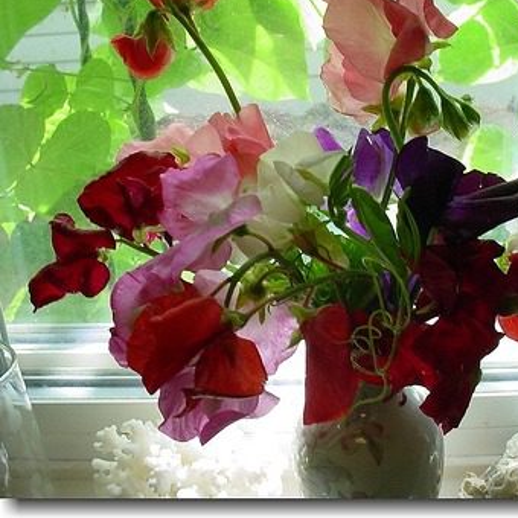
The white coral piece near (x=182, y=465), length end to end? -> 10.6 cm
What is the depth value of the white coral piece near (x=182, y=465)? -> 90.0 cm
